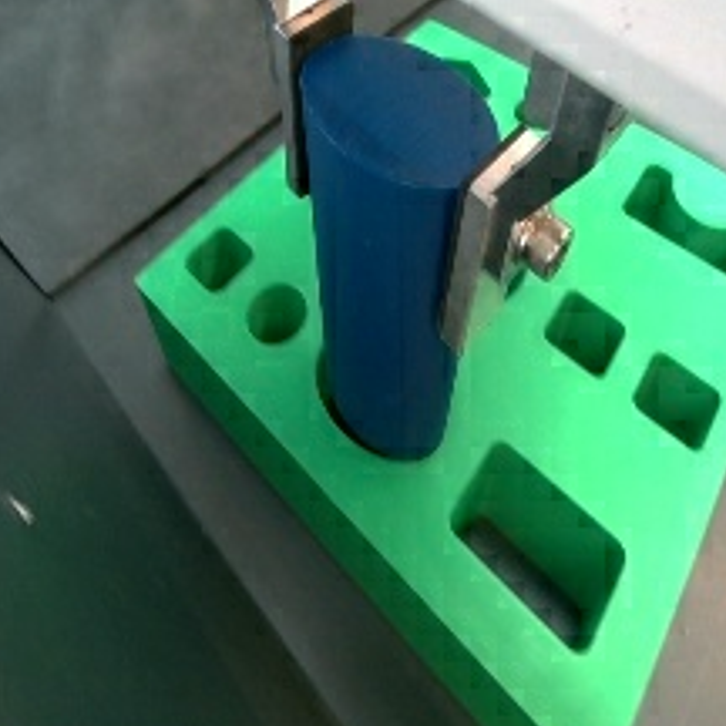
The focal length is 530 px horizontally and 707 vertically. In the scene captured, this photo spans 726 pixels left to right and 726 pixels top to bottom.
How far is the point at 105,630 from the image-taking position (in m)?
0.119

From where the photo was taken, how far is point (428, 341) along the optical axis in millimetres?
151

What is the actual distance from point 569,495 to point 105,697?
0.152 metres

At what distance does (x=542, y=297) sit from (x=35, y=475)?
19.5 cm

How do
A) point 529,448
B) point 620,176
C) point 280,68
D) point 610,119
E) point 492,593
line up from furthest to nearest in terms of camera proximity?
point 620,176 > point 529,448 > point 492,593 > point 280,68 > point 610,119

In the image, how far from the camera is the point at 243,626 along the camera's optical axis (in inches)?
8.11

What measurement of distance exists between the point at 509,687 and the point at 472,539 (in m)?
0.074

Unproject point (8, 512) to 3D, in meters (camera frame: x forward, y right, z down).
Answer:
(0.119, -0.081, 0.026)

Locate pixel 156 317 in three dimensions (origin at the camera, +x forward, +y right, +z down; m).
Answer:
(0.243, -0.096, -0.016)

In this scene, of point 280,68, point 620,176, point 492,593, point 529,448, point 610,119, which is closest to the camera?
point 610,119

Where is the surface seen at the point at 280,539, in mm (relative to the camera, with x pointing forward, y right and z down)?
(235, -37, 59)

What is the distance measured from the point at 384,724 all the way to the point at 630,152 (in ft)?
0.783

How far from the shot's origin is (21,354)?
0.199 m

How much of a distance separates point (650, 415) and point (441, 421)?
0.363 feet

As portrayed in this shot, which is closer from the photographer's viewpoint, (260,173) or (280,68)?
(280,68)

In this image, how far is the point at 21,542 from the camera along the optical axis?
0.378 feet

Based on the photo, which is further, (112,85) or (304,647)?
(112,85)

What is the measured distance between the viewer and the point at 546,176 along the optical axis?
0.106 m

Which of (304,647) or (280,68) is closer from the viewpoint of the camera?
(280,68)

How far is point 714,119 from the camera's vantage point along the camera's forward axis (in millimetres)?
63

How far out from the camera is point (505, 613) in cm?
17.2

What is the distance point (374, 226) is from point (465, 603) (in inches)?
3.98

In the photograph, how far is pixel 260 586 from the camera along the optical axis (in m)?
0.226
